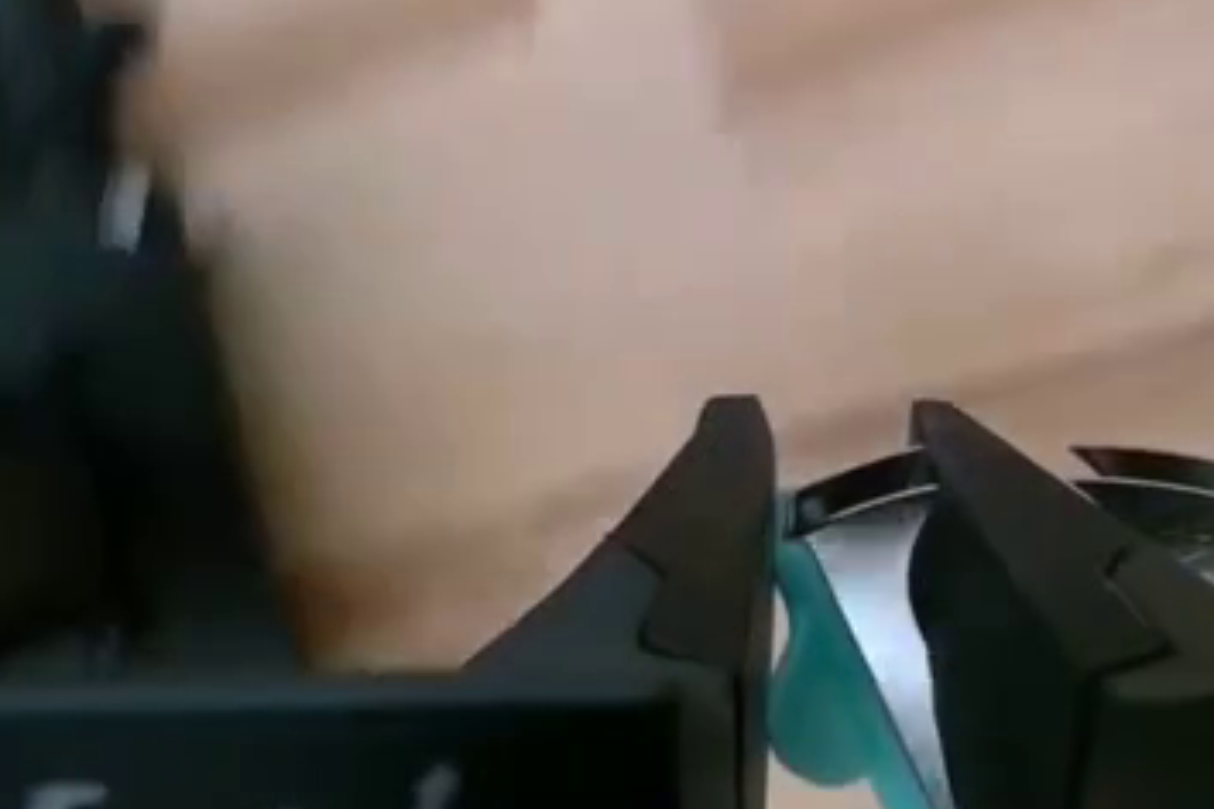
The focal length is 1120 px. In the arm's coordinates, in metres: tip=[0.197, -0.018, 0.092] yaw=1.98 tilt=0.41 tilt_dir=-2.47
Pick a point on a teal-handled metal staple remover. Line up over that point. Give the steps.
Teal-handled metal staple remover: pixel (817, 635)
Going straight down, the gripper lands at: (846, 462)
Offset right in the image ≈ -0.002 m
Offset up in the image ≈ -0.012 m
Image right, in the arm's axes = (cos(yaw), sin(yaw)) = (cos(1.98), sin(1.98)) = (-0.398, 0.917)
Image up, in the arm's axes = (-sin(yaw), cos(yaw)) = (-0.917, -0.398)
Move = offset right × image right + offset up × image up = -0.002 × (-0.398, 0.917) + (-0.012) × (-0.917, -0.398) = (0.012, 0.003) m
Goal = tip + move = (0.197, -0.018) + (0.012, 0.003) = (0.209, -0.015) m
Distance to move = √(0.012² + 0.003²) = 0.012 m
Lined up before moving (within 0.02 m)? 0.012 < 0.02, so yes
